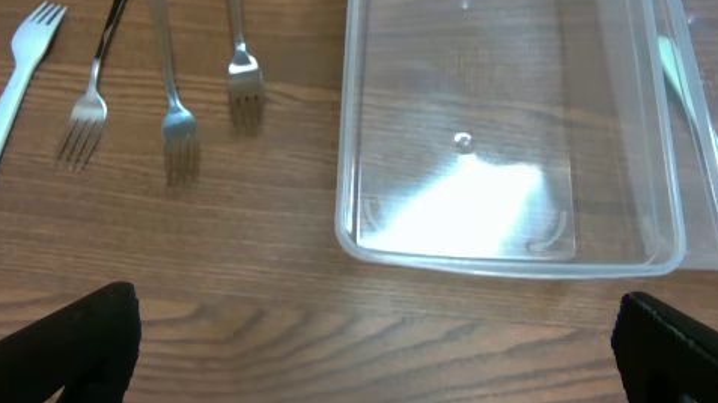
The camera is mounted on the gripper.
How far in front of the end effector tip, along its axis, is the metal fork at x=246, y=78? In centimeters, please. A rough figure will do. Looks like 27 centimeters.
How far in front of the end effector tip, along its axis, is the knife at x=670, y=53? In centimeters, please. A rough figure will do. Looks like 22 centimeters.
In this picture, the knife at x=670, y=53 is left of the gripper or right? Hmm, right.
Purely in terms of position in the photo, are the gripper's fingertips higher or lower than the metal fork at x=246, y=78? The gripper's fingertips are lower in the photo.
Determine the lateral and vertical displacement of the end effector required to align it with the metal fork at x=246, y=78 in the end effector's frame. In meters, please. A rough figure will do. It's 0.10 meters to the left and 0.05 meters down.
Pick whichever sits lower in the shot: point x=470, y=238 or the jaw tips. The jaw tips are lower in the shot.
